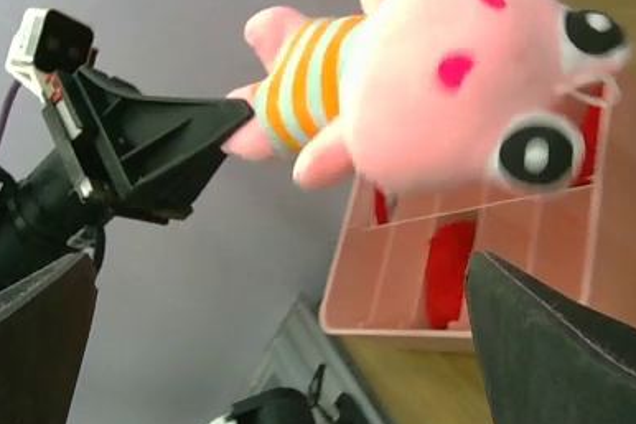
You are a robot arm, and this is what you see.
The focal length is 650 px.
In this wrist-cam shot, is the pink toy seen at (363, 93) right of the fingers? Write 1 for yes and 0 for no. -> 1
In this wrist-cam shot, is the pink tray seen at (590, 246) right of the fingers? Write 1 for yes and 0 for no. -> 1
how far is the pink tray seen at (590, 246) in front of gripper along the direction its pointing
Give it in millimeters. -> 158 mm
